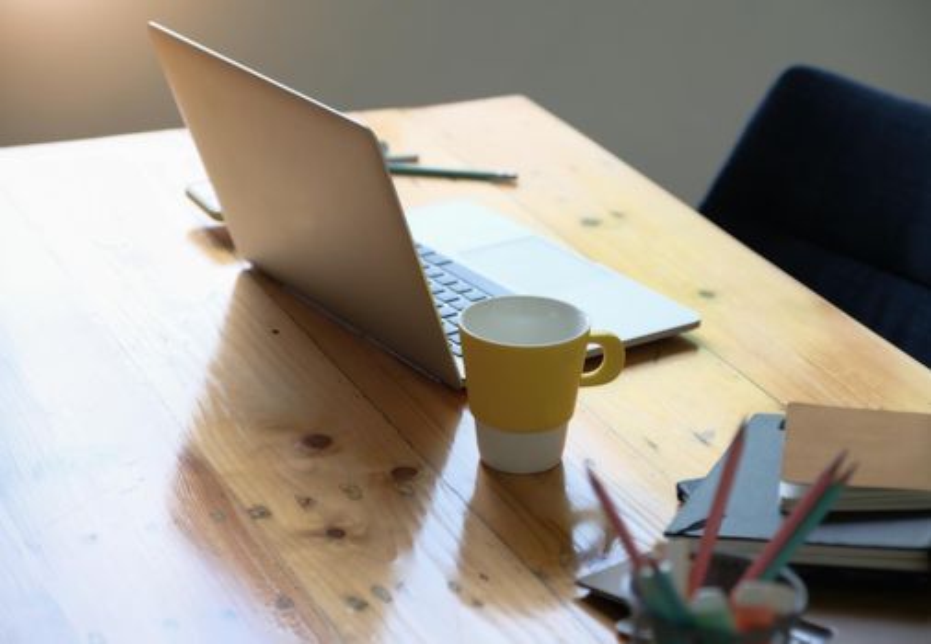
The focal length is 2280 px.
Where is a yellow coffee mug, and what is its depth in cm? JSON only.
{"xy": [528, 376], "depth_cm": 131.6}
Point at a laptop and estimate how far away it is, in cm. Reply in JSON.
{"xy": [363, 221], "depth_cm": 141.7}
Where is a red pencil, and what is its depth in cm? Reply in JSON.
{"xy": [716, 514], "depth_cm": 103.7}
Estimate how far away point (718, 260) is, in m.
1.691
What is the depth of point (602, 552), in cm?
126.7
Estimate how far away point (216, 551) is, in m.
1.265
